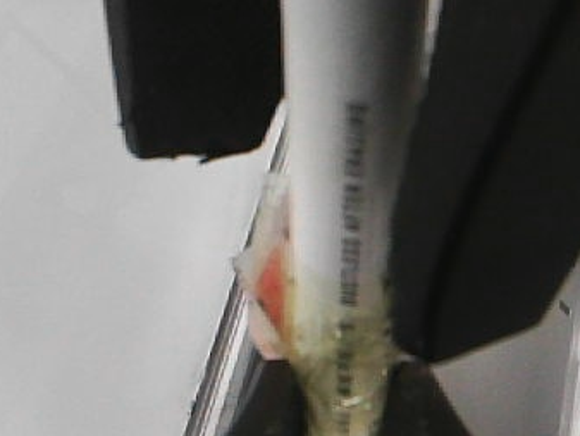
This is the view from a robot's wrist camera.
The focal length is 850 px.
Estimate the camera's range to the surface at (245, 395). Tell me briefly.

The camera is 31.4 centimeters from the surface at (245, 395).

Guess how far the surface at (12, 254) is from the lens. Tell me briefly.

Estimated at 23.7 centimeters.

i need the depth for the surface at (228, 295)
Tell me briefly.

It's roughly 30.7 centimeters from the lens.

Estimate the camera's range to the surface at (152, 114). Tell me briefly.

The camera is 10.7 centimeters from the surface at (152, 114).

